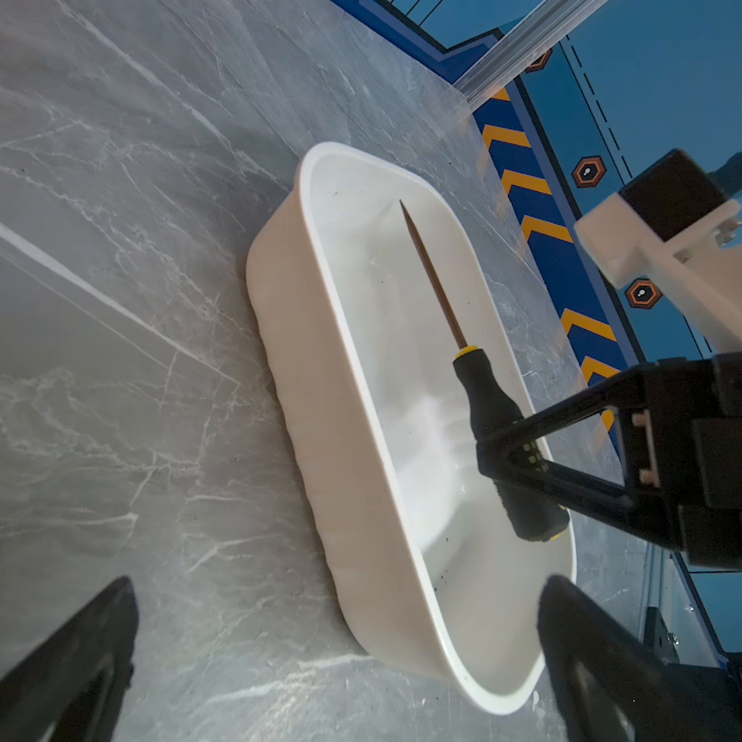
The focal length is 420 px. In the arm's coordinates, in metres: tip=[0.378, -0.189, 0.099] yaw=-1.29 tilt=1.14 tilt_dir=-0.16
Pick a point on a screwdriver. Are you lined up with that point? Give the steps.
Screwdriver: at (539, 519)
Spot straight below the gripper: (180, 607)
Gap right in the image ≈ 0.143 m
Gap up in the image ≈ 0.035 m
Image right, in the arm's axes = (cos(yaw), sin(yaw)) = (cos(-1.29), sin(-1.29)) = (0.277, -0.961)
Image up, in the arm's axes = (-sin(yaw), cos(yaw)) = (0.961, 0.277)
Move = gap right * image right + gap up * image up = 0.143 * (0.277, -0.961) + 0.035 * (0.961, 0.277) = (0.073, -0.128) m
New position = tip + move = (0.378, -0.189) + (0.073, -0.128) = (0.451, -0.317) m
Length of the move = sqrt(0.073^2 + (-0.128)^2) = 0.147 m
Lined up (within 0.02 m)? 0.147 >= 0.02, so no
